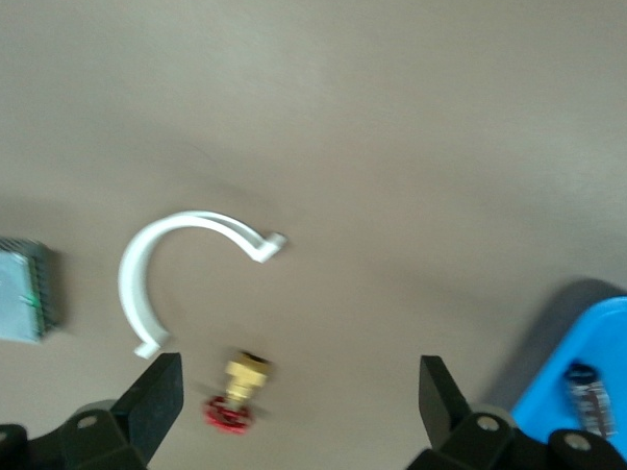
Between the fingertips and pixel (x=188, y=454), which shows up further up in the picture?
the fingertips
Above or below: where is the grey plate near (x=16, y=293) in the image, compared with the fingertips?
above
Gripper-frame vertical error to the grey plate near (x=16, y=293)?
down 0.027 metres
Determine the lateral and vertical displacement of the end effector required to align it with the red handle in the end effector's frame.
left 0.091 metres; down 0.157 metres
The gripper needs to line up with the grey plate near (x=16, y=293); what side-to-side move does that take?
left 0.300 metres
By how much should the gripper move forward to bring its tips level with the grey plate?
0.233 metres
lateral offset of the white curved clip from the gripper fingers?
left 0.183 metres
